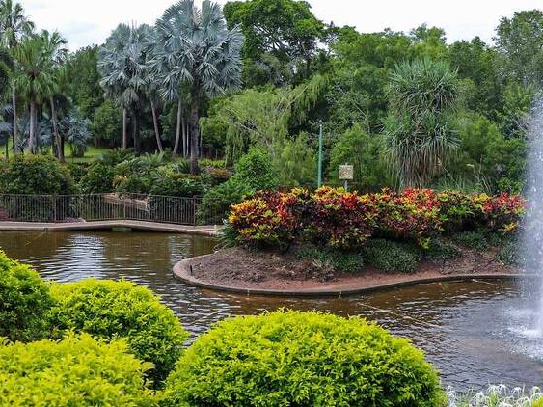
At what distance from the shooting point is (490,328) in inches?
468

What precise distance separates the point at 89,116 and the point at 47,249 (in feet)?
178

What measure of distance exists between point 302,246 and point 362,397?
11124 mm

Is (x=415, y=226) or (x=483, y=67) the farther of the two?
(x=483, y=67)

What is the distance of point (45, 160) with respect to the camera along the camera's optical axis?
26.9 metres

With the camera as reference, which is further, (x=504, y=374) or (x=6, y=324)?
(x=504, y=374)

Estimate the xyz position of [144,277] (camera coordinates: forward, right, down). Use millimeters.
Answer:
(15836, -2865, 1662)

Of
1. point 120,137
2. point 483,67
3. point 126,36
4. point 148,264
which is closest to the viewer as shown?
point 148,264

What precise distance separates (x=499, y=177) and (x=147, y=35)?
25823mm

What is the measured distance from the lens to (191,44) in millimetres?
35494

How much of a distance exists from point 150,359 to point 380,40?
34.4 metres

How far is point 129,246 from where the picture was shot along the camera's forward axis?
2060cm

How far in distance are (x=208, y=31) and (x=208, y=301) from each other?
24.5 metres

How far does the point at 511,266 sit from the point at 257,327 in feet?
42.6

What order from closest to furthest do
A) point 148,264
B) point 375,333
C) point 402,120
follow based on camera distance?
point 375,333 → point 148,264 → point 402,120

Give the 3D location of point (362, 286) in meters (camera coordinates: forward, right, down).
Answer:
(14.59, 1.90, 1.75)

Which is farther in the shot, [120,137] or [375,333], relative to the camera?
[120,137]

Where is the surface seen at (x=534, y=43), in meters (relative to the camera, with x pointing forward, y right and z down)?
(40.95, 15.62, -9.47)

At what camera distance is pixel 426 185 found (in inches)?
997

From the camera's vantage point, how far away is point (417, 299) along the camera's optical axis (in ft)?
46.2

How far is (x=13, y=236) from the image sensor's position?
2237cm

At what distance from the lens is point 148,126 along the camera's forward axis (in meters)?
65.4

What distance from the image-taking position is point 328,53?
174 ft
